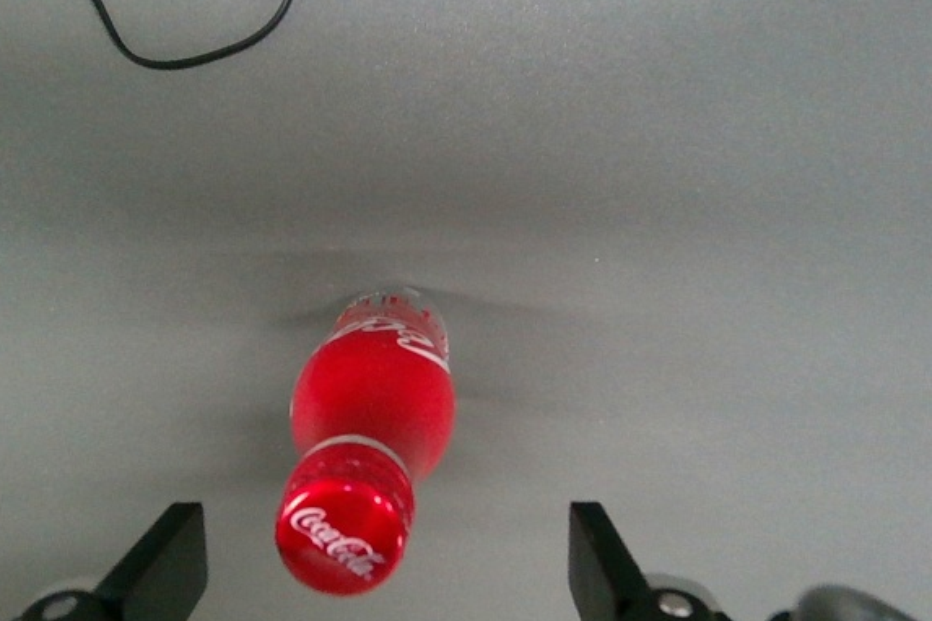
(1) Point the gripper at the bottle located at (373, 395): going by the camera picture, up or down?
Solution: Up.
(2) How much farther forward along the approach axis is the bottle located at (373, 395) than the fingertips?
Solution: 1.4 cm.
